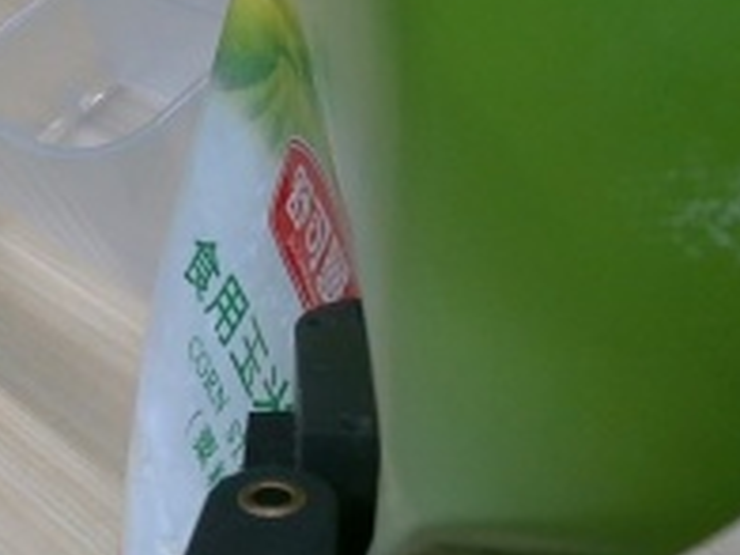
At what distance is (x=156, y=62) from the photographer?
0.336 metres

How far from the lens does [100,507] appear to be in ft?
0.791

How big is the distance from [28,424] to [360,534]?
21.4cm

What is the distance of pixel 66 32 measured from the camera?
13.05 inches

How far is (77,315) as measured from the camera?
0.287 m

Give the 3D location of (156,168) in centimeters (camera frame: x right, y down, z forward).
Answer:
(-5.7, -2.9, 21.7)

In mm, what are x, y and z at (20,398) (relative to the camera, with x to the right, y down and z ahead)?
(-119, 41, 268)

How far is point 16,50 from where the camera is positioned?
317 mm

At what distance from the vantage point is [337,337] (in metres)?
0.095

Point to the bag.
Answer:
(624,205)

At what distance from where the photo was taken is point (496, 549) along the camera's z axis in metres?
0.067

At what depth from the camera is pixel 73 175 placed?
0.701 ft
